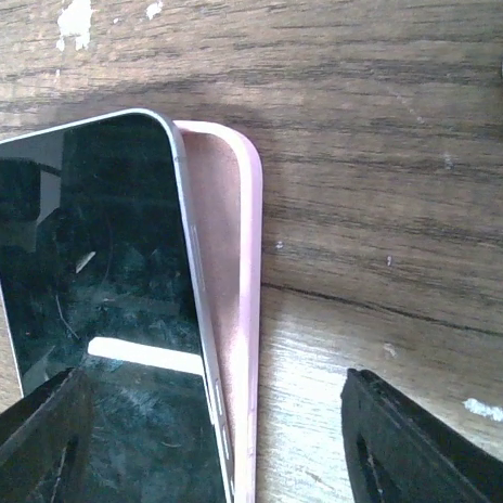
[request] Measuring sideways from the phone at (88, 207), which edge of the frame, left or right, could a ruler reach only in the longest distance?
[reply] right
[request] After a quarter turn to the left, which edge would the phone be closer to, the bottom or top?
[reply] bottom
